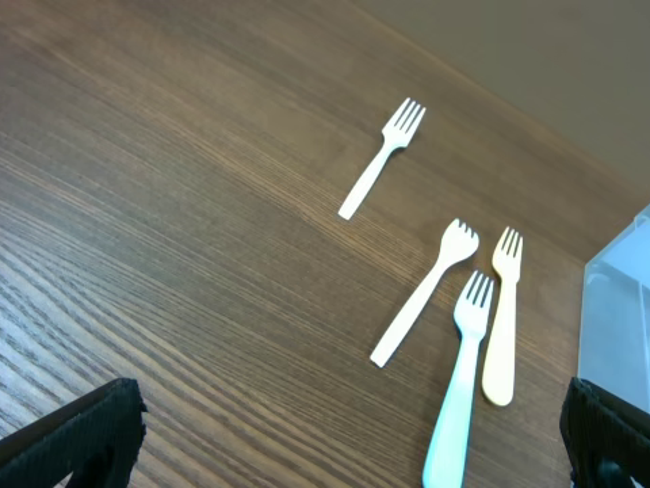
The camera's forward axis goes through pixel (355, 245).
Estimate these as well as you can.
> Relative to the camera, where is the white handle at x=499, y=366? Axes are x right, y down, z forward; units are centimeters.
(9.4, 7.9, 28.5)
